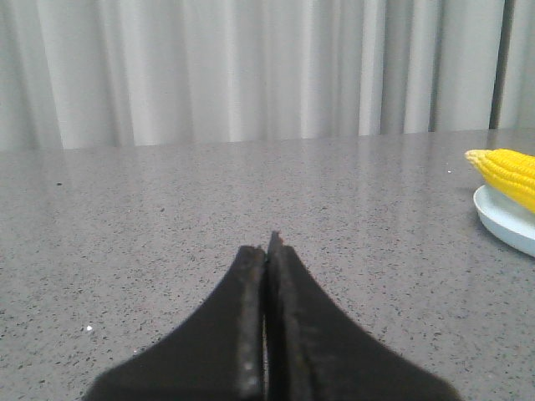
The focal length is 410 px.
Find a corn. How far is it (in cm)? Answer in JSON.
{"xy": [507, 170], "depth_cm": 38.7}
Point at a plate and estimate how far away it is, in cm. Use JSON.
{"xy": [512, 215], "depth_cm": 39.7}
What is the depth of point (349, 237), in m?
0.370
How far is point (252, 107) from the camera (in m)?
0.743
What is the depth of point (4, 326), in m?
0.269
